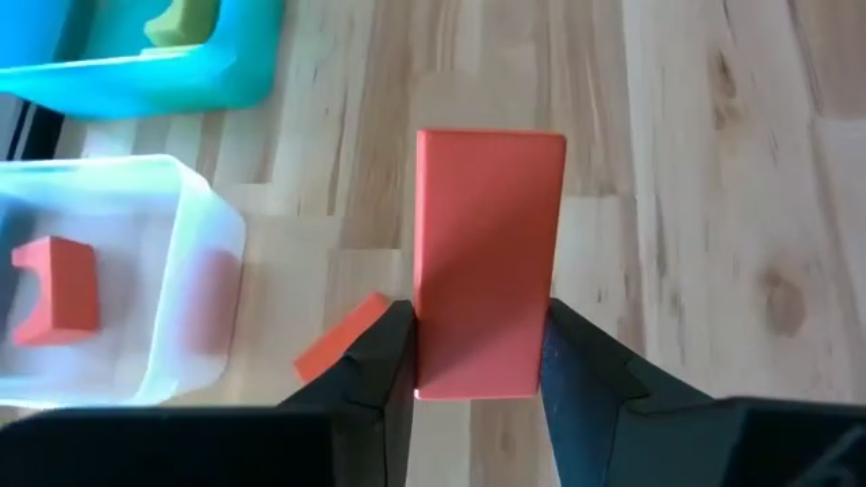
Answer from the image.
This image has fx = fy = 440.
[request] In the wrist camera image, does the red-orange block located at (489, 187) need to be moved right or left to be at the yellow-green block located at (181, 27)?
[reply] Left
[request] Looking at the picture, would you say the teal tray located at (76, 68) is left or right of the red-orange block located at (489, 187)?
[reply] Left
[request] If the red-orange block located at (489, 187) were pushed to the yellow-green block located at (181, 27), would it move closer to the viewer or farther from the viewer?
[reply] Farther
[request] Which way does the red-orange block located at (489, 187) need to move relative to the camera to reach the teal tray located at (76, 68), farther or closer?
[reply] Farther
